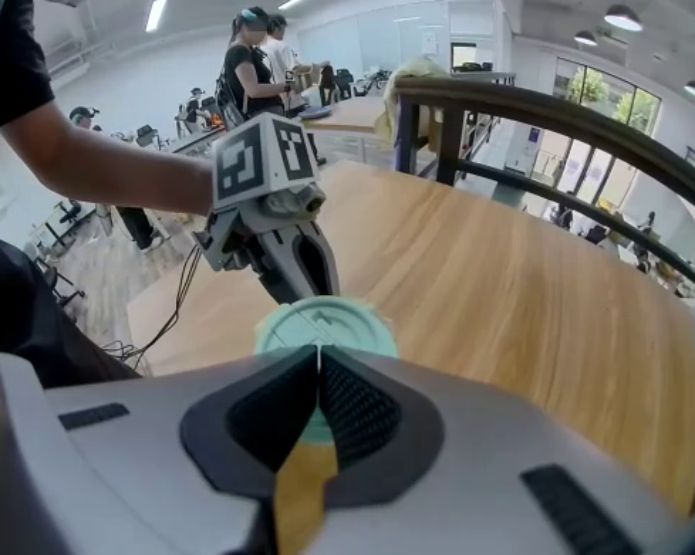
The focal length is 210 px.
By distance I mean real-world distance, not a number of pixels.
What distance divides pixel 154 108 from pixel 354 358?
547.6 centimetres

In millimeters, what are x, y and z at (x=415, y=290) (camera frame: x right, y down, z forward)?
(113, 22, 353)

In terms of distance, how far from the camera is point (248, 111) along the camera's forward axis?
3.149 feet

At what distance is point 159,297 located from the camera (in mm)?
368

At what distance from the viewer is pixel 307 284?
7.02 inches

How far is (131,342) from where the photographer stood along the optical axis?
0.302 m

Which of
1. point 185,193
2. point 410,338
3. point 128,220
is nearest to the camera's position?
point 185,193

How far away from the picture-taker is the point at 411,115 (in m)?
0.546

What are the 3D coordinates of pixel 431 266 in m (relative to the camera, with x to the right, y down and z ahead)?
(0.151, -0.018, 0.379)

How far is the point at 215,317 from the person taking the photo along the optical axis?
341 mm

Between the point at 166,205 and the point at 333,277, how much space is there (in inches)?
7.05

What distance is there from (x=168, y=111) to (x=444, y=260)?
551.0cm

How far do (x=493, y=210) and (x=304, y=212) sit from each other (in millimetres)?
486

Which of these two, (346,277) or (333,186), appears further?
(333,186)

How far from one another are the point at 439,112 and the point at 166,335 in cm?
87.5

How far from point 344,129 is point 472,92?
808mm

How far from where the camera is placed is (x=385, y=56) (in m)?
2.951

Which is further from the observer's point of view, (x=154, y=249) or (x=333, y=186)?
(x=154, y=249)

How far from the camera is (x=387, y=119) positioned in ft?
2.084

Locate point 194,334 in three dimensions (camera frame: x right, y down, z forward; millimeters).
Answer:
(-265, 109, 321)

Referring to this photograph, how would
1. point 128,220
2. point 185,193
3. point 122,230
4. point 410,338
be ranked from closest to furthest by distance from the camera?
point 185,193 < point 410,338 < point 128,220 < point 122,230

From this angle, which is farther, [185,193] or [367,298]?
[367,298]

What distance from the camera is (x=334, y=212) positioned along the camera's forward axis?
49.7 centimetres
